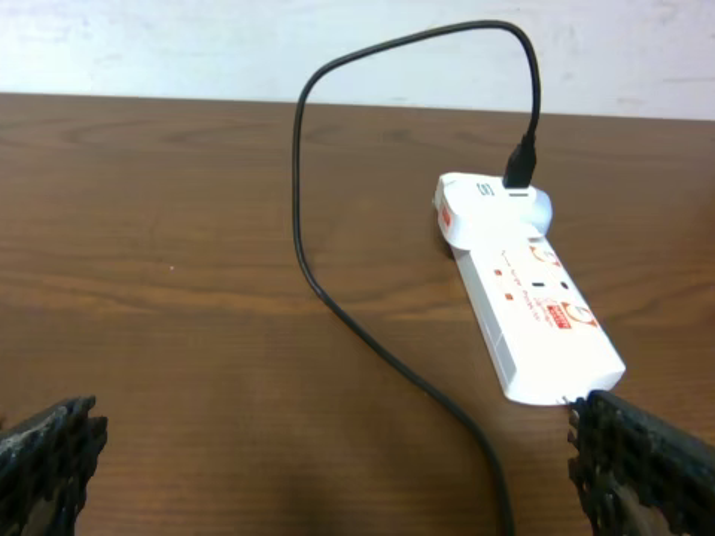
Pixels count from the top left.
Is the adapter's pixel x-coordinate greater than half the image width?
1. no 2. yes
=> 2.
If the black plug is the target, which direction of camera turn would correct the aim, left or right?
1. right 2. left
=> 1.
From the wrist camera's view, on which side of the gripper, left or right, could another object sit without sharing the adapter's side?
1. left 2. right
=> 1.
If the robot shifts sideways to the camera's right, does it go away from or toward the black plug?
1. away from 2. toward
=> 2.
